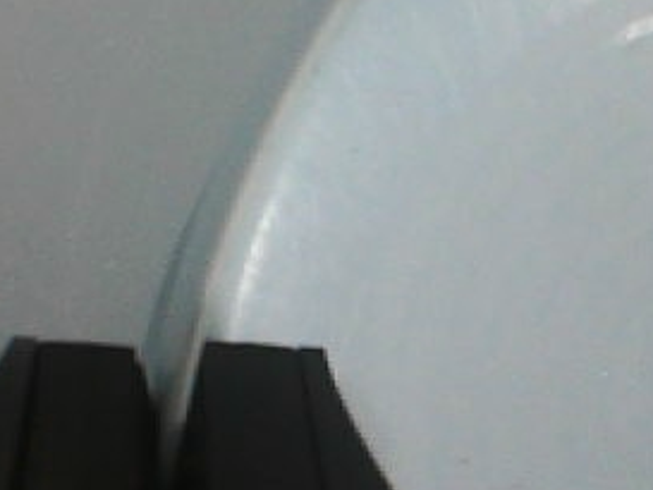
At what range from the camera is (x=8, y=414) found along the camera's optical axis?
96 mm

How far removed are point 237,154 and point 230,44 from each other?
0.015m

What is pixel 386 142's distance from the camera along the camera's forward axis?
139 millimetres

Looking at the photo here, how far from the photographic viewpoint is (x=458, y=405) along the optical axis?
0.154 m

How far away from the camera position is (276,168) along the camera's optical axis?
13.1 cm

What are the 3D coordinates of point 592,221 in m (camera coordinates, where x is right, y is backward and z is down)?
(0.034, -0.160, -0.003)

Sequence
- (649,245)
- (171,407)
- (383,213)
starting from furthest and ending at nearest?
(649,245), (383,213), (171,407)

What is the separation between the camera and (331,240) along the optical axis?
137mm

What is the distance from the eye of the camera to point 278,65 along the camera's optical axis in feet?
0.535

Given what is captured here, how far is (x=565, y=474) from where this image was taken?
6.56 inches

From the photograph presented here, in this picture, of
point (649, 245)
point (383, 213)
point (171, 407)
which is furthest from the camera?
point (649, 245)

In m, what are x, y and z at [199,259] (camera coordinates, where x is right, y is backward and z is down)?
(-0.015, -0.138, 0.002)

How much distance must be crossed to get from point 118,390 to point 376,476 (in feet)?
0.079

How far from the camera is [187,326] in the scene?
13.0 centimetres

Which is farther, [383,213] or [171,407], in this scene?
[383,213]

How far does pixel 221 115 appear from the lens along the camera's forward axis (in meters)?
0.159

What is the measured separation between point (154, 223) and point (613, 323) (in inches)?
2.49

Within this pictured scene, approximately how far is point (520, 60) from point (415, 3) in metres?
0.018

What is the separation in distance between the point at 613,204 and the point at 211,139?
54 millimetres

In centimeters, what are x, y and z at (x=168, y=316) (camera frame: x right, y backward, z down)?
(-1.9, -14.2, 0.9)

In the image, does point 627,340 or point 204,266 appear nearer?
point 204,266
